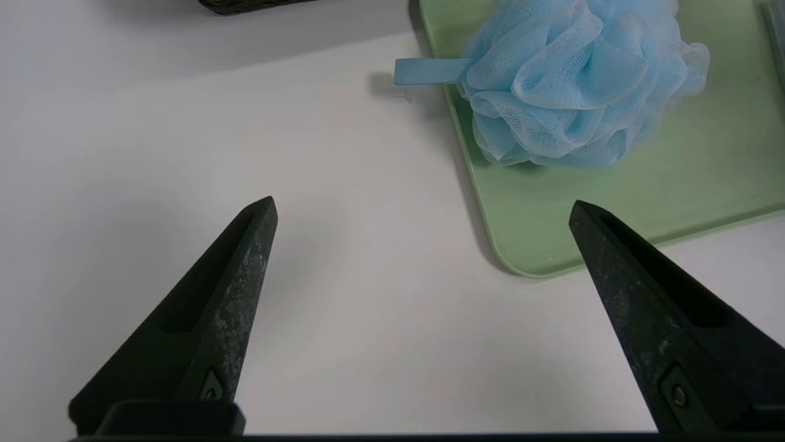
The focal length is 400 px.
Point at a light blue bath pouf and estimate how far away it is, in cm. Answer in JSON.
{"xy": [571, 80], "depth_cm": 22.0}
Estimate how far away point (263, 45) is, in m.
0.33
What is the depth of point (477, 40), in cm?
26.2
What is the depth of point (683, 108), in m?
0.33
